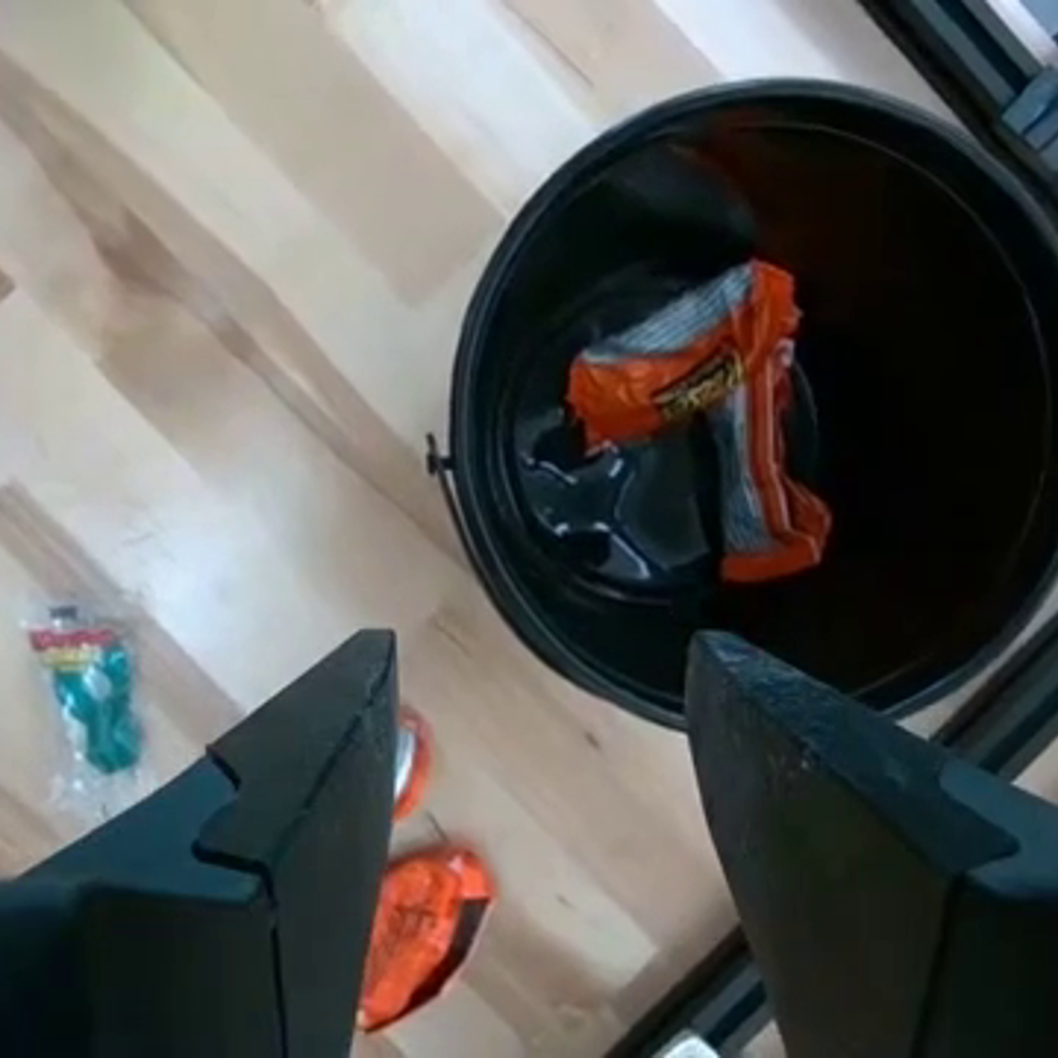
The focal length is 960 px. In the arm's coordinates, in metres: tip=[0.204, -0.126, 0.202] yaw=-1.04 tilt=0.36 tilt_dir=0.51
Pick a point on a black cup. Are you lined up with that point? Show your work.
Black cup: pixel (924, 383)
Spot straight below the gripper: (521, 611)
Error right in the picture: about 0.116 m
Error up in the picture: about 0.058 m
Picture right, in the arm's axes = (cos(yaw), sin(yaw)) = (cos(-1.04), sin(-1.04)) = (0.506, -0.862)
Picture up, in the arm's axes = (-sin(yaw), cos(yaw)) = (0.862, 0.506)
Move = error right * picture right + error up * picture up = 0.116 * (0.506, -0.862) + 0.058 * (0.862, 0.506) = (0.109, -0.071) m
New position = tip + move = (0.204, -0.126) + (0.109, -0.071) = (0.313, -0.197) m
Length of the move = sqrt(0.109^2 + (-0.071)^2) = 0.130 m
Lined up (within 0.02 m)? 0.130 >= 0.02, so no
